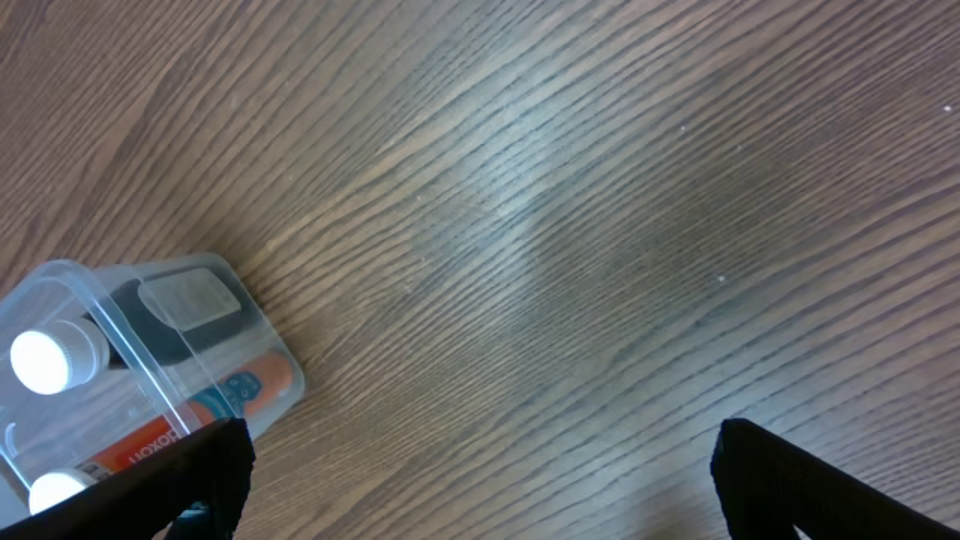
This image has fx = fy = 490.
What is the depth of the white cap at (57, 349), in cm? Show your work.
Real size: about 3.0 cm
Opposite edges: (48, 322), (71, 386)
Size in the image = sqrt((71 - 48)^2 + (386 - 322)^2) = 68 px
Distance from the camera = focal length * real size / size in the image = 490 * 3.0 / 68 = 21.6 cm
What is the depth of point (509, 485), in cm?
29.8
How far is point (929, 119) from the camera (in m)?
0.210
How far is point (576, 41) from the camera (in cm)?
23.6
